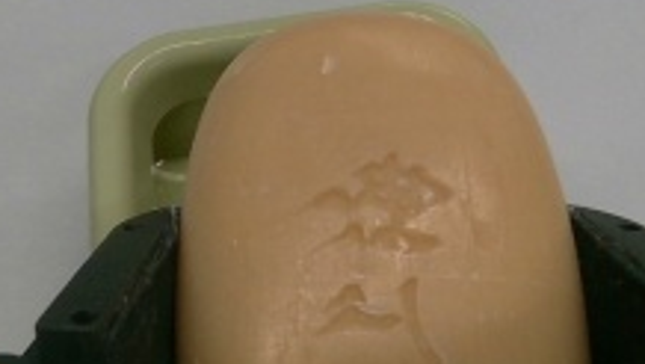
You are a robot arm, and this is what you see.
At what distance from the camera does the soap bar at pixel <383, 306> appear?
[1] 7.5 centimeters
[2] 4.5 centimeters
[1]
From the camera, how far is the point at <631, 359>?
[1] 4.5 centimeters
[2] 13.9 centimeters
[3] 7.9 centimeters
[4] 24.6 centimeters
[3]
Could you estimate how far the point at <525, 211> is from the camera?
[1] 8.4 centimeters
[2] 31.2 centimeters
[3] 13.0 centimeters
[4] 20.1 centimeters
[1]
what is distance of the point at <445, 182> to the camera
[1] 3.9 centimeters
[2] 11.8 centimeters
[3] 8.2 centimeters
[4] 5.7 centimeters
[3]
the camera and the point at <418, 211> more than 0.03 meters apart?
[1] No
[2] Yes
[2]
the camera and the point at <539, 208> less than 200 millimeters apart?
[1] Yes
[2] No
[1]
